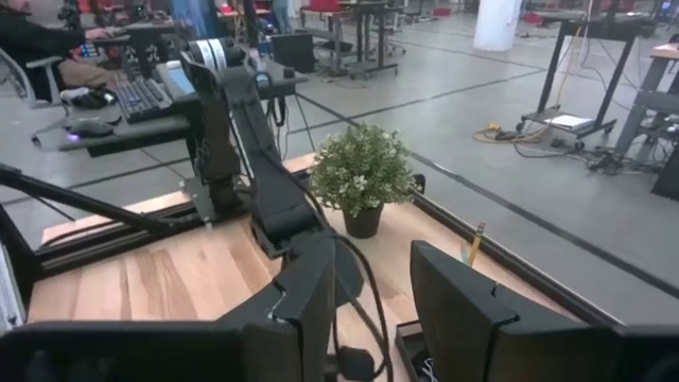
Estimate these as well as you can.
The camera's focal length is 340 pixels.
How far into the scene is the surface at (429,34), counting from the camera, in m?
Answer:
5.38
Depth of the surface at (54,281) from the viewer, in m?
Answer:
0.61
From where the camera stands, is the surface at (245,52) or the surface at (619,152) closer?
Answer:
surface at (245,52)
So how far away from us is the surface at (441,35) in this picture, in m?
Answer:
5.33
